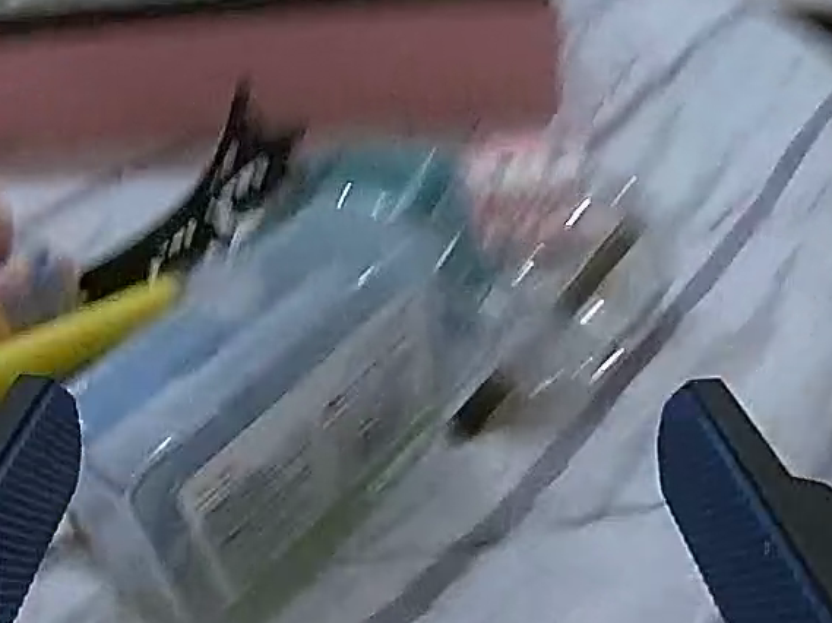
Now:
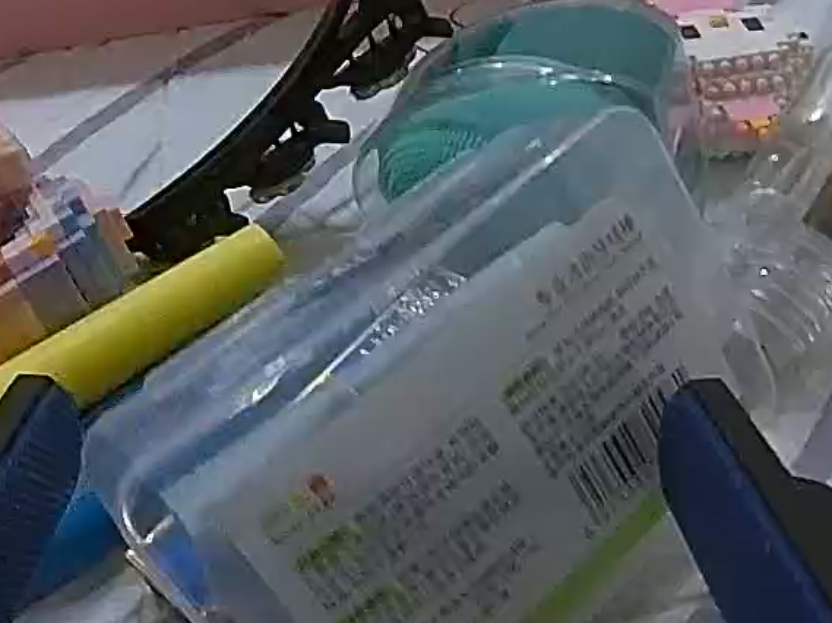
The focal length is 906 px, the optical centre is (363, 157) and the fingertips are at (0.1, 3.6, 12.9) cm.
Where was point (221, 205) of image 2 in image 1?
[144, 267]
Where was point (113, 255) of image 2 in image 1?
[68, 290]
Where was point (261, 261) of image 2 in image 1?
[171, 303]
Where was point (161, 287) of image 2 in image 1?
[102, 312]
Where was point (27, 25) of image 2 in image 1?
[16, 123]
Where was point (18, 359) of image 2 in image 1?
out of view
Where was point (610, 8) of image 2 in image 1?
[423, 151]
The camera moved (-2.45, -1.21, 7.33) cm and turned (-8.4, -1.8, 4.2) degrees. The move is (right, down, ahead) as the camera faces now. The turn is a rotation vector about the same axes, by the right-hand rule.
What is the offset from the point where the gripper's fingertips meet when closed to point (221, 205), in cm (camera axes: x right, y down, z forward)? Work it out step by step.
Same point in image 1: (144, 267)
Lens distortion: small
With the camera's turn undone = (144, 267) rotated by (8.4, 1.8, -4.2) degrees = (179, 148)
Shift in y = 148 - 205 = -57 px
Pixels from centre = 148 - 157 = -9 px
Depth = (focal length × move down - pixels from centre × move ahead) / shift = (906 × (-1.21) - (-9) × 7.33) / (-57) = (-1096.26 - (-65.97)) / (-57) = -1030.29 / (-57) = 18.1 cm
Right of the camera = (x - centre x) × depth / focal length = (221 - 363) × 18.1 / 906 = -2.8 cm
Down from the camera = (y - centre y) × depth / focal length = (205 - 157) × 18.1 / 906 = 1.0 cm
Offset = (right, down, depth) - fingertips = (-2.8, 1.0, 18.1) - (0.1, 3.6, 12.9) = (-2.9, -2.6, 5.2) cm
Between the fingers? no
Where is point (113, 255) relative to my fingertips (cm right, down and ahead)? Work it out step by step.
Same point in image 1: (68, 290)
Lens distortion: too large to triangulate
Depth ≈ 17.2 cm
Right of the camera ≈ -4.9 cm
Down from the camera ≈ 1.9 cm
Offset = (right, down, depth) - fingertips = (-4.9, 1.9, 17.2) - (0.1, 3.6, 12.9) = (-5.0, -1.7, 4.3) cm
Between the fingers? no
